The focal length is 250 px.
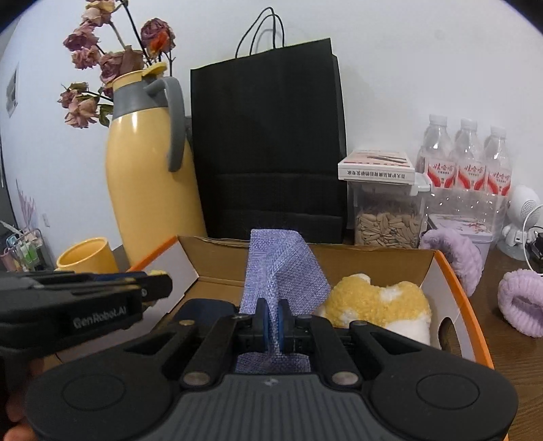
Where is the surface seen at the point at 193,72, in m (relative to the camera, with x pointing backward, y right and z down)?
(-0.349, -0.138, -0.301)

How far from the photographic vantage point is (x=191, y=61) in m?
0.43

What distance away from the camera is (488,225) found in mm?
332

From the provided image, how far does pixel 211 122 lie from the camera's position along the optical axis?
14.98 inches

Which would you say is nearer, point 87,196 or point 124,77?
point 124,77

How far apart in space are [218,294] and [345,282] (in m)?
0.16

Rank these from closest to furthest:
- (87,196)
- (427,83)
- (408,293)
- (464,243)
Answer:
(408,293), (464,243), (427,83), (87,196)

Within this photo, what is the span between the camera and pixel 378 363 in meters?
0.06

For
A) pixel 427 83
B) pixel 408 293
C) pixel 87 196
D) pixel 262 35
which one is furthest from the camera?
pixel 87 196

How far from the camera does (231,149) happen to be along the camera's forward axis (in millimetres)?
389

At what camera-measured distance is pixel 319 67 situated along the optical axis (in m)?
0.27

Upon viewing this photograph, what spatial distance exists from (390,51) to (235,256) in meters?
0.43

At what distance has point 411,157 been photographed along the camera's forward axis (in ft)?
1.26

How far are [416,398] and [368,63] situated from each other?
1.558ft

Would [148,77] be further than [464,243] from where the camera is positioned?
Yes

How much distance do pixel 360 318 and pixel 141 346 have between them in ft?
0.60

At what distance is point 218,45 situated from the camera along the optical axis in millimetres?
395

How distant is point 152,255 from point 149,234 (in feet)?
0.17

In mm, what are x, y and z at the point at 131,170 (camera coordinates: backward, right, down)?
(-278, -181, -96)

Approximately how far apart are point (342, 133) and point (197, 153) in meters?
0.25

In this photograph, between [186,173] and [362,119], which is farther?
[362,119]

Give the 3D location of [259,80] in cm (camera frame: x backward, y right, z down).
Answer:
(-32.1, -1.9, -24.7)

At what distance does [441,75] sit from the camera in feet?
0.95
